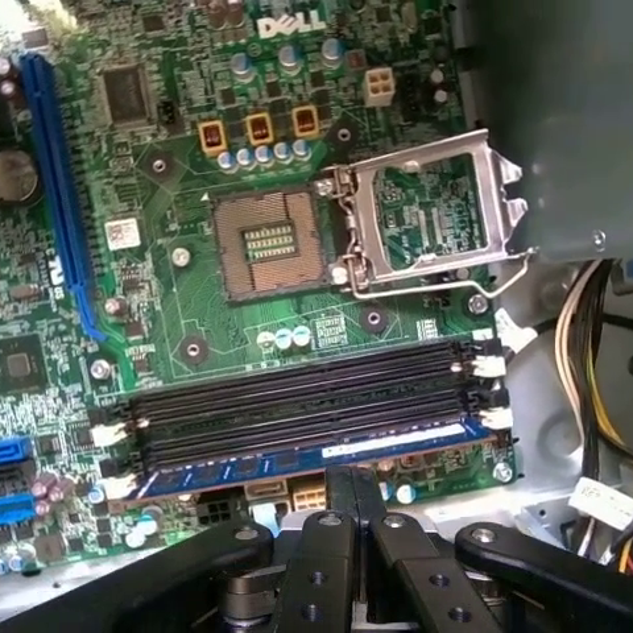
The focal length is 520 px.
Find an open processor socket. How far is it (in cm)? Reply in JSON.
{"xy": [269, 245], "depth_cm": 21.0}
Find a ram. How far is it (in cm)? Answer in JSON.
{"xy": [313, 456], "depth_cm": 19.4}
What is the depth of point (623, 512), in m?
0.193
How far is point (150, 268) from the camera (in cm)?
21.1
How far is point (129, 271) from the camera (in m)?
0.210
